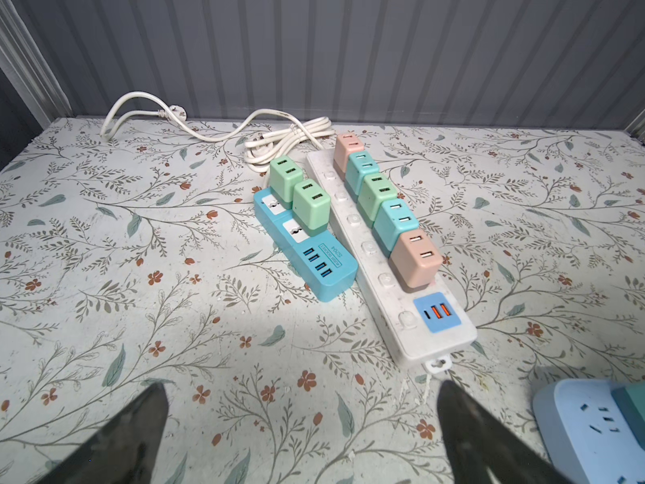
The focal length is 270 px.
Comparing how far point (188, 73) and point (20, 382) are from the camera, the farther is point (188, 73).
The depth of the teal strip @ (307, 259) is 29.2 cm.
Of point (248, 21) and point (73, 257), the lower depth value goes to point (73, 257).
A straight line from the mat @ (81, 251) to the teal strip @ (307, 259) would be 27.3 cm long.
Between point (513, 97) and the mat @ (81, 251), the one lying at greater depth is point (513, 97).
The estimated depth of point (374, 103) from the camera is 55.8 cm.
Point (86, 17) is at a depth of 41.2 cm.
